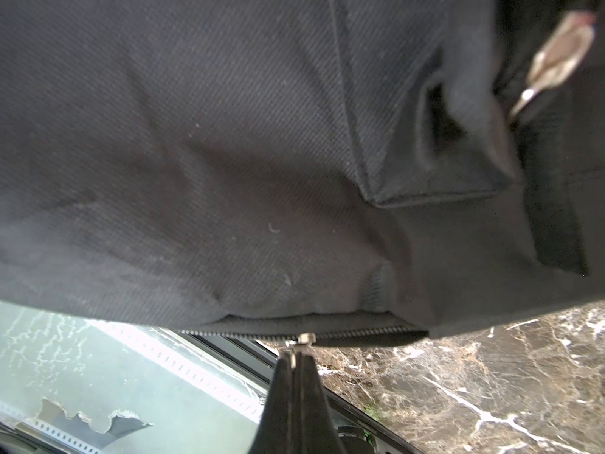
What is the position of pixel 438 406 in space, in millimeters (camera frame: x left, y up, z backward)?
(-169, -209, -324)

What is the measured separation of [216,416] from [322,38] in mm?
468

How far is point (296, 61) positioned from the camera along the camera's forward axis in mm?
70

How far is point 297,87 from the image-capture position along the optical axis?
0.07m

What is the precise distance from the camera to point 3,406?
0.45 metres

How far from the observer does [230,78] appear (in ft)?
0.23

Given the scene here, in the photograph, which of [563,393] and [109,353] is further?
[109,353]

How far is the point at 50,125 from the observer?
0.06m

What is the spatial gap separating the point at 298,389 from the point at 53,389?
56.6 cm

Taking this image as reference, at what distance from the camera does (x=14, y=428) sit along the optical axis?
48.2 cm

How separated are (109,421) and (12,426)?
0.814ft

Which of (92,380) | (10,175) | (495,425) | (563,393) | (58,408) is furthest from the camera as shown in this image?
(58,408)

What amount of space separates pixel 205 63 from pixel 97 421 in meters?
0.61

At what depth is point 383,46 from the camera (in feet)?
0.22

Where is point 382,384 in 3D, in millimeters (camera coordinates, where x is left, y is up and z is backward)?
(-98, -182, -319)

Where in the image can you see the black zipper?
(357, 333)

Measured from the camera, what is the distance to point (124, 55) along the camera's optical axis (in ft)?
0.22

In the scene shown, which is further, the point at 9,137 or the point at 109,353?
the point at 109,353
